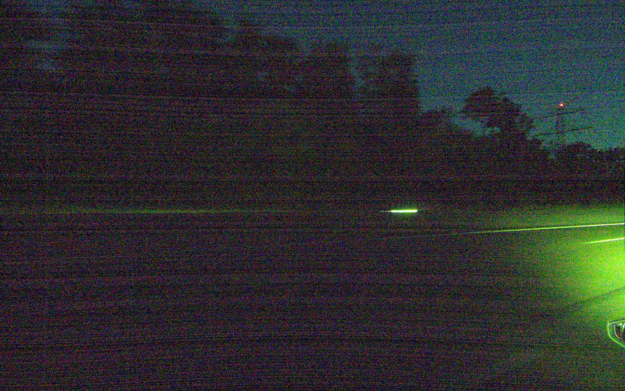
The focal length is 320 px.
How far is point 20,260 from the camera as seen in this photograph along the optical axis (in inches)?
271

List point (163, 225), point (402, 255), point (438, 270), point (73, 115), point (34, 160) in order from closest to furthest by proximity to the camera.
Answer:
1. point (438, 270)
2. point (402, 255)
3. point (163, 225)
4. point (34, 160)
5. point (73, 115)

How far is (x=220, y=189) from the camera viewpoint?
31.7 m

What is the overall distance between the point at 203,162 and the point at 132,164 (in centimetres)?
622

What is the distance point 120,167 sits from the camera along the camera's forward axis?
28495 millimetres

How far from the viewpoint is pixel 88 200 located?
27.4 meters

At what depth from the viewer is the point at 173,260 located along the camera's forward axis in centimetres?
715

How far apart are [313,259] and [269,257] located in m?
1.05

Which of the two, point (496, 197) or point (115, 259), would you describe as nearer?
point (115, 259)

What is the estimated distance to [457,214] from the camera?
1574cm

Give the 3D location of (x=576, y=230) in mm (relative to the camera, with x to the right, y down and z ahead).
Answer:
(13200, 1598, 16139)

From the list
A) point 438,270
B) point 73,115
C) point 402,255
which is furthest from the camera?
point 73,115

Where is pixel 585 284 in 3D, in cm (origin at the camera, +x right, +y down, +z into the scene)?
(499, 153, 591)

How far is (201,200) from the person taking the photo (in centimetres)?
3128

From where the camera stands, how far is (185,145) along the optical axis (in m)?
30.5

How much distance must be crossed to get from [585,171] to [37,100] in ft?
324

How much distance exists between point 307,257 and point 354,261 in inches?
46.5

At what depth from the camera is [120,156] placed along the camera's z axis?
3130cm

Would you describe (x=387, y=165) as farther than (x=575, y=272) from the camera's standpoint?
Yes

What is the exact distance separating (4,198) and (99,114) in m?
15.9

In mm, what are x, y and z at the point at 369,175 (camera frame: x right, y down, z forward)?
(6933, -2772, 40421)

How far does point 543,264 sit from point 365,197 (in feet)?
111

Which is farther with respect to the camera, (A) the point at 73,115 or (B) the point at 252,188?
(A) the point at 73,115
